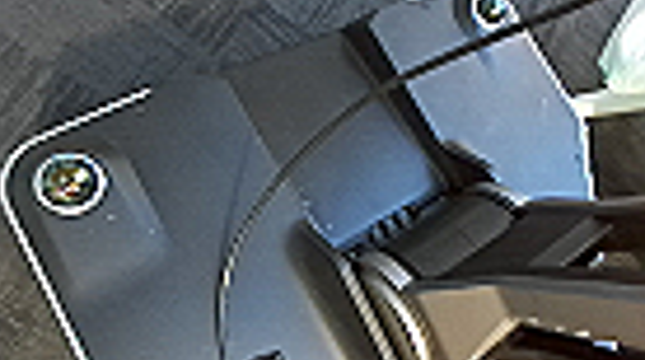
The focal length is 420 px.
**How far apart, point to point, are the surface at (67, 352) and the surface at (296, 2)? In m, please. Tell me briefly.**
Close to 0.704 m.

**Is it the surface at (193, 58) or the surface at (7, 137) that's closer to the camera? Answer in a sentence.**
The surface at (7, 137) sits closer.

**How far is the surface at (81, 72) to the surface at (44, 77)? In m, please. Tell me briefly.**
Approximately 0.051 m.

